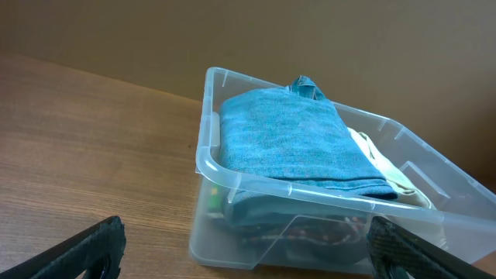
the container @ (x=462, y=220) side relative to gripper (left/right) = right
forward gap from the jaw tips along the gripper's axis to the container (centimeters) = 11
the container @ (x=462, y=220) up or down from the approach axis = down
